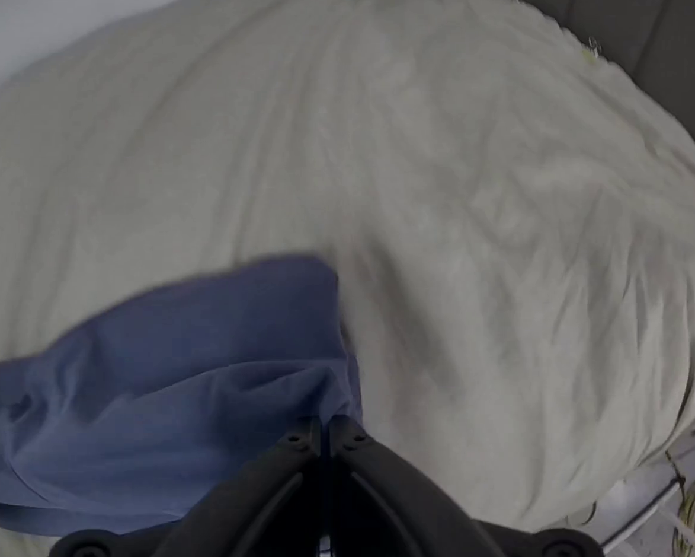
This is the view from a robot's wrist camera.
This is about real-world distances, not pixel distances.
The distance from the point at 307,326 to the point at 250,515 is 129 millimeters.
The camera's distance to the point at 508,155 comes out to 265 millimeters.
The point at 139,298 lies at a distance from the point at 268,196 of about 122 millimeters.
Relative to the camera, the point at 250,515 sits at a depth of 58 millimeters.
